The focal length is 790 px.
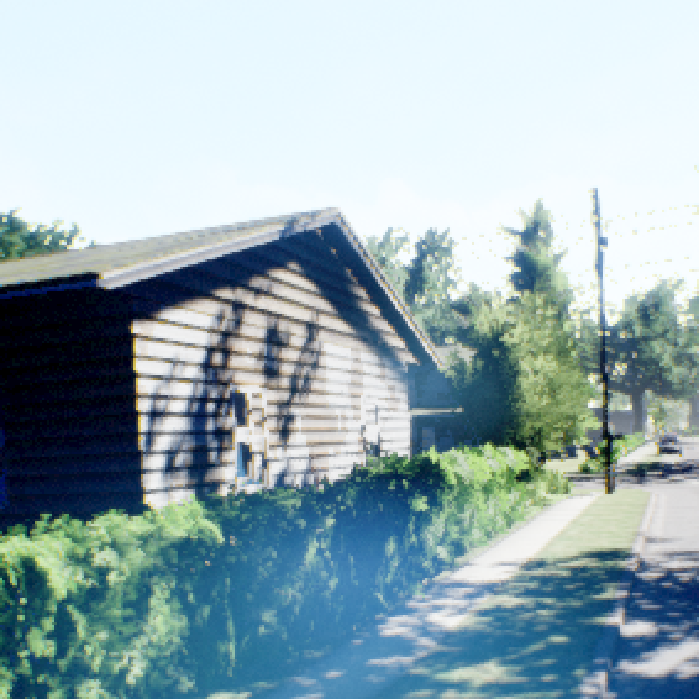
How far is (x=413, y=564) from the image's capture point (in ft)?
40.6

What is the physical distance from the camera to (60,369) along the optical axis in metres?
10.1

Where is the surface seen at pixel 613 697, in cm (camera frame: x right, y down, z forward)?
(262, 345, 728)

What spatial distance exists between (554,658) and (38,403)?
276 inches

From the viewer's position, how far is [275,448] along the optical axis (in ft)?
41.3

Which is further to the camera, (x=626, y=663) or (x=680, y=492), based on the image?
(x=680, y=492)

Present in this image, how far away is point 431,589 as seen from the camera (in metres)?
12.9

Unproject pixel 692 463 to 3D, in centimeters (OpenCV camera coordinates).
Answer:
(2354, 790, 5237)

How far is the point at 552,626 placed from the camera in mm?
9817

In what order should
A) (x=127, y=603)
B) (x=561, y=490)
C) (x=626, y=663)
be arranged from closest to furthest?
(x=127, y=603), (x=626, y=663), (x=561, y=490)

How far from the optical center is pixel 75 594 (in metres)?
6.41

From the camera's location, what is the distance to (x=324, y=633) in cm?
1063

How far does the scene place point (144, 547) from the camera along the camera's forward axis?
23.9 ft

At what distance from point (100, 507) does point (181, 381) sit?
1905 mm

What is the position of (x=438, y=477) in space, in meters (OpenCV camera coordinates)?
(1.62, 2.38, 14.06)

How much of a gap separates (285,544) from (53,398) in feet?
11.4

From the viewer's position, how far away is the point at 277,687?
798 cm

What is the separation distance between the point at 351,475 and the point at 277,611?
493 centimetres

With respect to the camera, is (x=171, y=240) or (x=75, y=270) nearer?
(x=75, y=270)

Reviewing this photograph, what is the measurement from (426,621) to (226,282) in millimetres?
5617

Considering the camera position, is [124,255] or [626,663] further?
[124,255]

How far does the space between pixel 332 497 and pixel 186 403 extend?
2287 millimetres

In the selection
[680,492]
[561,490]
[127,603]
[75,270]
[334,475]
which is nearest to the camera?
[127,603]
